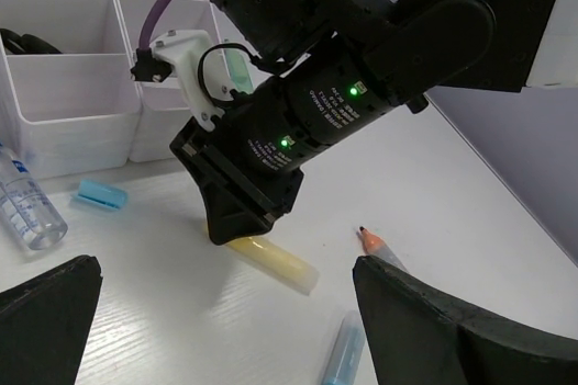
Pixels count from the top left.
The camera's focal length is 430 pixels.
Prompt: Can you tell me the distance from the gripper's fingers to the orange highlighter seen at [375, 246]?
Response: 33.6 centimetres.

Prompt: 1 centimetre forward along the gripper axis — would that still leave it short of the marker seen at [338, 381]? Yes or no?
Response: Yes.

Prompt: What's the left-right separation from the fingertips to the marker seen at [338, 381]?
Response: Right: 8.4 centimetres.

